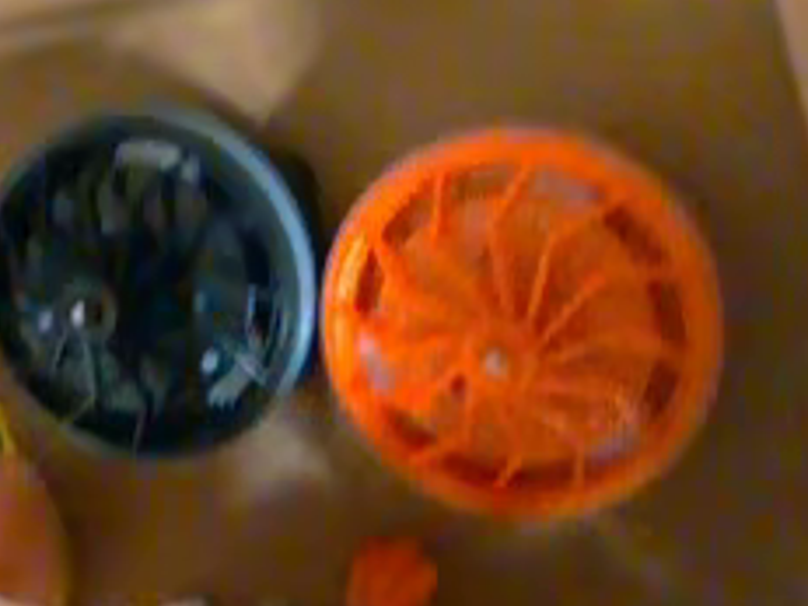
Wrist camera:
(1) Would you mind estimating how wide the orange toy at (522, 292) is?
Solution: 5.0 cm
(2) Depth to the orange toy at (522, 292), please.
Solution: 14.2 cm
